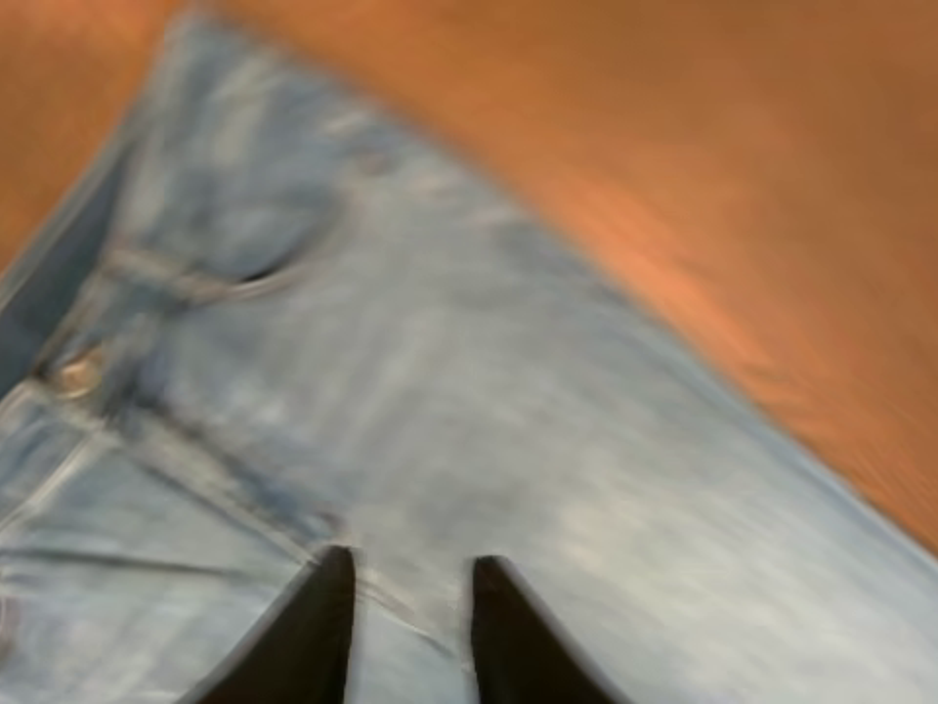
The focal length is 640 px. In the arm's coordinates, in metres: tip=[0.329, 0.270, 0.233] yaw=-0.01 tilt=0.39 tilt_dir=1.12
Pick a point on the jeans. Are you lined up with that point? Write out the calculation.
Jeans: pixel (294, 354)
Going straight down, the gripper lands at: (333, 369)
Error right in the picture ≈ -0.021 m
Error up in the picture ≈ 0.008 m
Picture right, in the arm's axes = (cos(yaw), sin(yaw)) = (cos(-0.01), sin(-0.01)) = (1.000, -0.010)
Picture up, in the arm's axes = (-sin(yaw), cos(yaw)) = (0.010, 1.000)
Move = error right * picture right + error up * picture up = -0.021 * (1.000, -0.010) + 0.008 * (0.010, 1.000) = (-0.021, 0.008) m
Target = tip + move = (0.329, 0.270) + (-0.021, 0.008) = (0.308, 0.278) m
Distance to move = sqrt((-0.021)^2 + 0.008^2) = 0.022 m
Lined up (within 0.02 m)? 0.022 >= 0.02, so no
